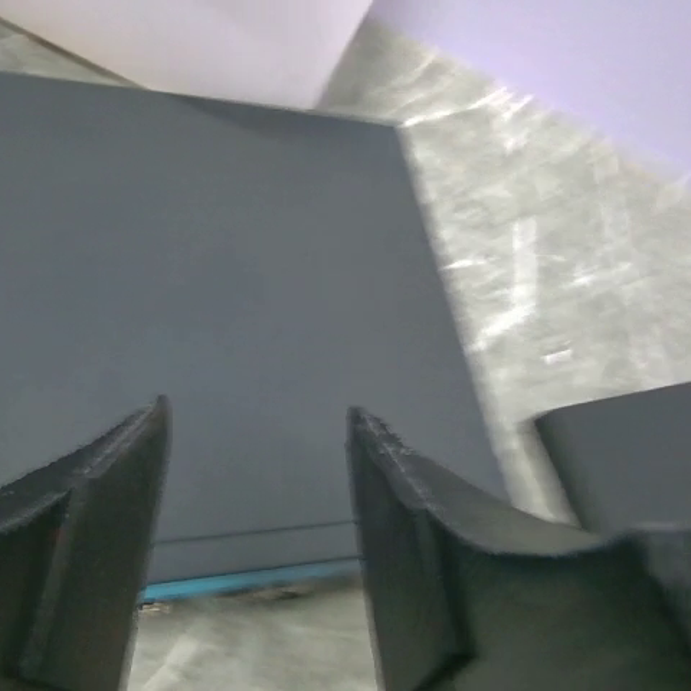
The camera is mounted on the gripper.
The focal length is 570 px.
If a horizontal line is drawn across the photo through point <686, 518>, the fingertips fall above it.
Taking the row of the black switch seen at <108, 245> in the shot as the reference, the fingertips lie below it.
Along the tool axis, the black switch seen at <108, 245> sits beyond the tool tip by 14.5 cm.
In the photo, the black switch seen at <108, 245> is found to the left of the gripper.
